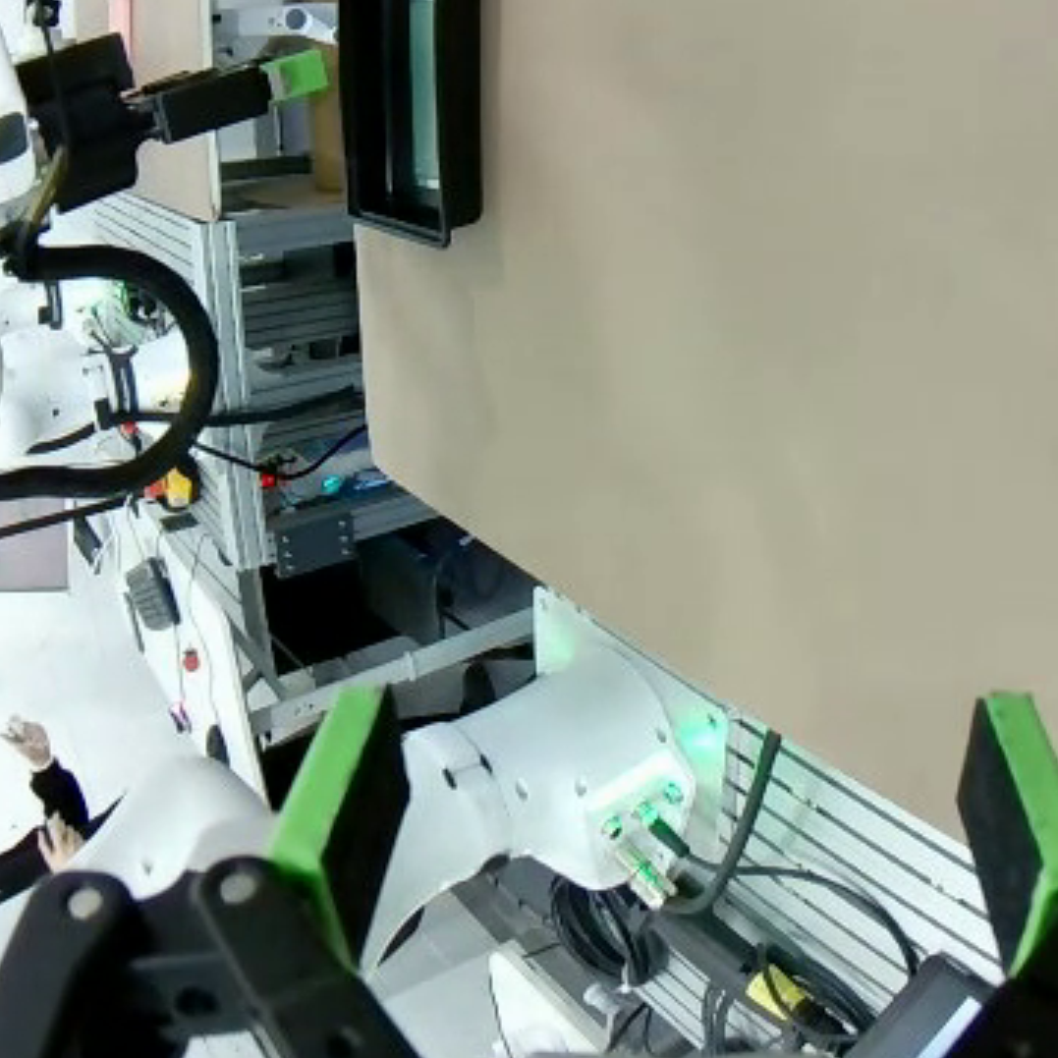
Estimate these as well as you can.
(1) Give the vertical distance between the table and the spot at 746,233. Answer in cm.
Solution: 0.0 centimetres
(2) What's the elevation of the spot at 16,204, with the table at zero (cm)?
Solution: 24.8 centimetres
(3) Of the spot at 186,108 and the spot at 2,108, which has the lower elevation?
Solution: The spot at 186,108
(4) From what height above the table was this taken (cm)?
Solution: 30.7 centimetres
